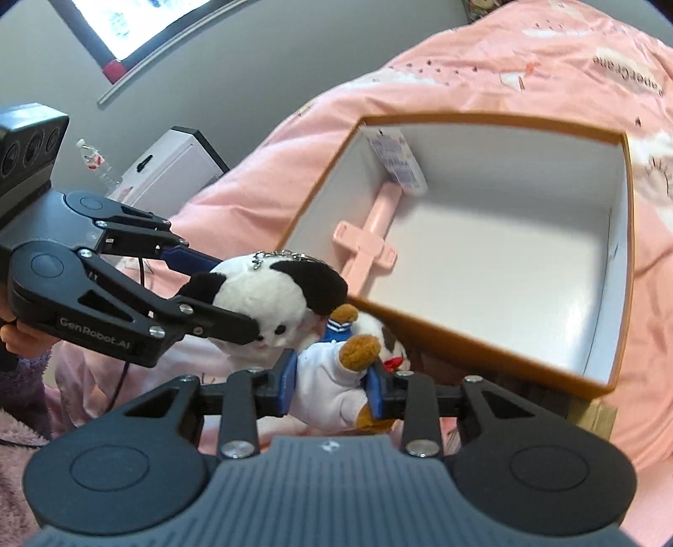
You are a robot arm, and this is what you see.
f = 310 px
In the comparison between the doll near 332,379 and pixel 172,185, the closer to the camera is the doll near 332,379.
From where the picture was taken, pixel 357,92 is about 416 millimetres away.
Measured in 3D, the distance from pixel 352,48 to the doll near 332,379 is 1735 millimetres.
